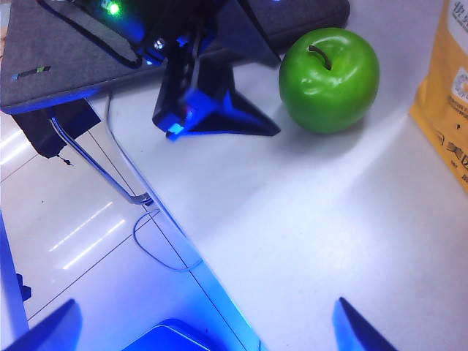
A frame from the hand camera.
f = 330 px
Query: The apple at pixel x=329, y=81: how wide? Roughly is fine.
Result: 8 centimeters
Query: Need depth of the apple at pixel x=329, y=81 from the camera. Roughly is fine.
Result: 25 centimeters
